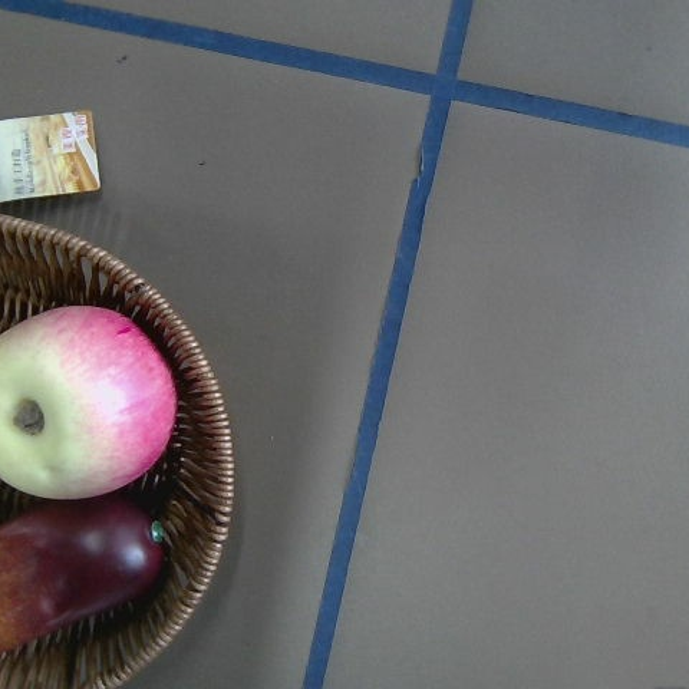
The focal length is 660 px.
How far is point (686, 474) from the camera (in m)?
0.330
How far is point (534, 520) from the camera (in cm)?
33.5
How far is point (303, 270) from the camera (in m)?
0.331
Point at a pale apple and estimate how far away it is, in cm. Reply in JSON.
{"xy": [71, 401], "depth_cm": 25.6}
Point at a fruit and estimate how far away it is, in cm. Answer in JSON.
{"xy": [68, 560], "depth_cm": 27.7}
